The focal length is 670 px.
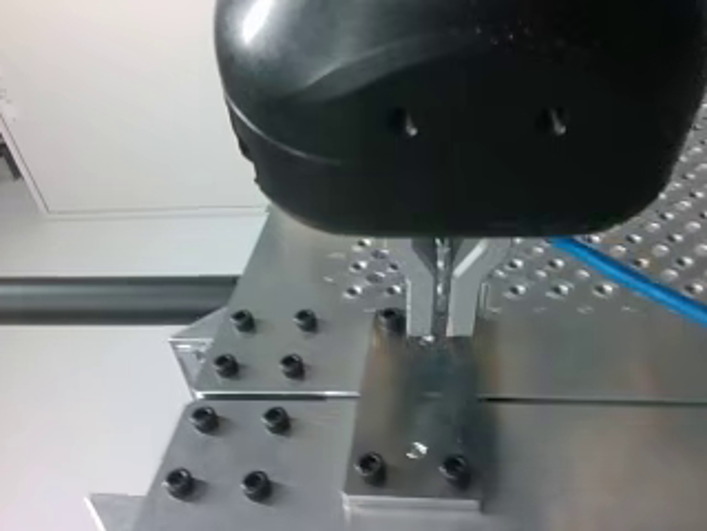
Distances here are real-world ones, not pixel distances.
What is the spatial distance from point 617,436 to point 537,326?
6.6 cm

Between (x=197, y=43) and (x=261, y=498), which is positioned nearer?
(x=261, y=498)

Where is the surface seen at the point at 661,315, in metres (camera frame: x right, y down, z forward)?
(0.137, 0.022, 0.293)

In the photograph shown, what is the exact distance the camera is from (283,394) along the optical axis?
28.4cm

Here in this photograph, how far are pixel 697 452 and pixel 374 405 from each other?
12.0 cm

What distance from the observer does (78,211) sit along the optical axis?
177.1 cm

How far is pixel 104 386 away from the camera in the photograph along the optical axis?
132.7cm

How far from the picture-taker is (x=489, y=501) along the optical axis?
0.756ft

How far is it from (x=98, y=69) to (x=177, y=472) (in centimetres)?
143.2

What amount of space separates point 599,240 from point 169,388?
1.096m

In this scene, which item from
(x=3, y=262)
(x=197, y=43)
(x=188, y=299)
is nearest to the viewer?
(x=188, y=299)

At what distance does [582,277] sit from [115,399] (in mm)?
1150

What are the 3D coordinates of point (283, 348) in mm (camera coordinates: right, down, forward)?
(-32, 38, 307)

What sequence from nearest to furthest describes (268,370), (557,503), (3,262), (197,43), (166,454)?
(557,503) → (166,454) → (268,370) → (197,43) → (3,262)

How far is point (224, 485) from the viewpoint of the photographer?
0.251 meters

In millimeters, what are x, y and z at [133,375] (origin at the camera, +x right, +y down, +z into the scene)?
(-429, 214, 1337)

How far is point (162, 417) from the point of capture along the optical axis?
1.243 meters

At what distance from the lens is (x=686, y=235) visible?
1.098 feet

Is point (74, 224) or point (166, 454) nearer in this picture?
point (166, 454)

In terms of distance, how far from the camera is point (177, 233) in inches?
66.08

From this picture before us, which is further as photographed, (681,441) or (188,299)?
(188,299)

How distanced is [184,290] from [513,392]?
0.695 ft

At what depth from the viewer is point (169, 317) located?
15.72 inches
